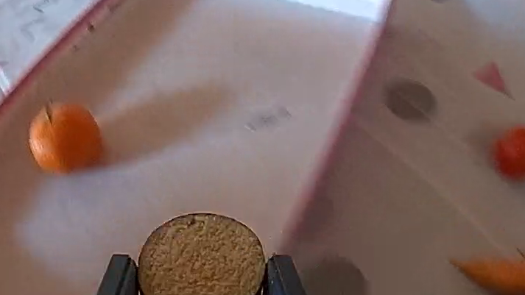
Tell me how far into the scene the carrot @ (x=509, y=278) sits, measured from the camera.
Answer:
0.164 meters.
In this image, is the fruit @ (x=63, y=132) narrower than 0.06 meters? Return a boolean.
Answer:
True
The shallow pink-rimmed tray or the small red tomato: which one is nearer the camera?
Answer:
The small red tomato.
